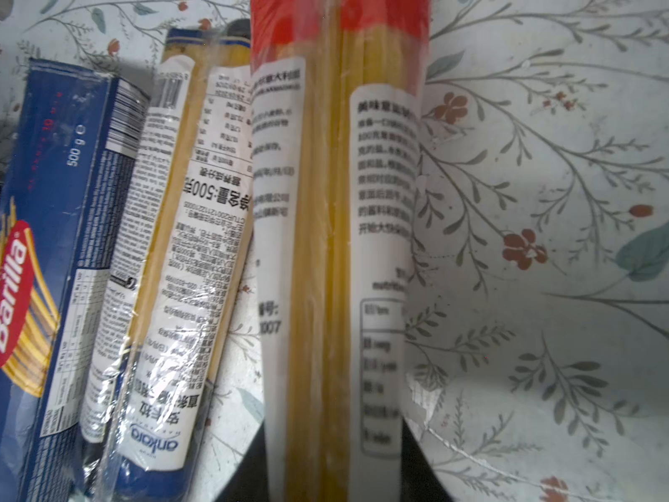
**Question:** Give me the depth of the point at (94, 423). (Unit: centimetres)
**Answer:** 16.1 cm

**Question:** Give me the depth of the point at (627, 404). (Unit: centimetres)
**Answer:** 12.5 cm

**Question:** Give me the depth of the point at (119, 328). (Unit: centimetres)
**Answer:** 16.0 cm

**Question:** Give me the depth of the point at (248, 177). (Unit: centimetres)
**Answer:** 15.1 cm

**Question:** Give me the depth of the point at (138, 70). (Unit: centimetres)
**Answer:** 19.6 cm

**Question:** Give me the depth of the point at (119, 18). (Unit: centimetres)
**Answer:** 20.2 cm

